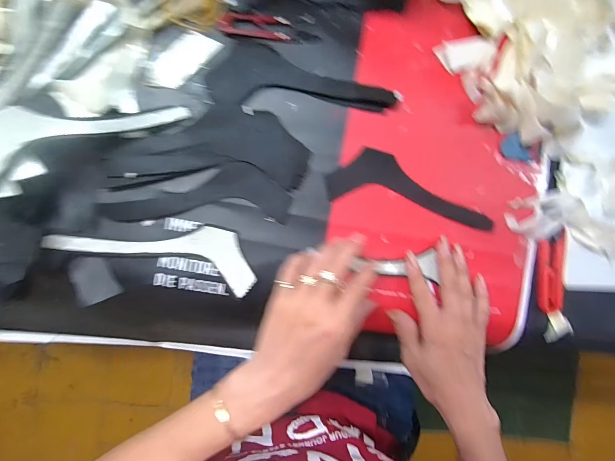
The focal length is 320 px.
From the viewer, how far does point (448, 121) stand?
0.341 meters

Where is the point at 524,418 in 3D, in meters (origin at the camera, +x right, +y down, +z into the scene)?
(0.820, 0.701, 1.227)

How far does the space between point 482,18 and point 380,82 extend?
0.441ft

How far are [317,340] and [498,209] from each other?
24.3cm

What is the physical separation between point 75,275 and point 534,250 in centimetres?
46.8

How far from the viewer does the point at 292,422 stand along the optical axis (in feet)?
1.155

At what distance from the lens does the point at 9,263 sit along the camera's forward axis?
286 mm

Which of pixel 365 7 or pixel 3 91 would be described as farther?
pixel 365 7

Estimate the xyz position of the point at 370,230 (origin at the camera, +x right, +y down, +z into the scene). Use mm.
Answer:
(68, -1, 339)

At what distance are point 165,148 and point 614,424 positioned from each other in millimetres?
1674

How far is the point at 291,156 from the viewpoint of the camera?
1.082ft

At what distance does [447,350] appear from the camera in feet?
1.023

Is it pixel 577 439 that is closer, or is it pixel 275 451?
pixel 275 451

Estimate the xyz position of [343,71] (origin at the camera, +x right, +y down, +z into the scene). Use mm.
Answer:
(39, -168, 327)

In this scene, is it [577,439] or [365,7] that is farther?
[577,439]

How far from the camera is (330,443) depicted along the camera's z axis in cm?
31.5

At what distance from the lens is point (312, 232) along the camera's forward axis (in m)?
0.335

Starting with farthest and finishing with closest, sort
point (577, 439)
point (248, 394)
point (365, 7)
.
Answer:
point (577, 439) → point (365, 7) → point (248, 394)

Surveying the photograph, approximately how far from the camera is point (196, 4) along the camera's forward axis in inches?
12.00

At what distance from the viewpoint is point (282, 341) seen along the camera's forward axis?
0.268m

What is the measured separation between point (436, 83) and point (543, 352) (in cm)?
116.2

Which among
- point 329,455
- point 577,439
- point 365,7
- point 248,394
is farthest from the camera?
point 577,439

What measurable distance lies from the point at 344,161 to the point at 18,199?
300mm
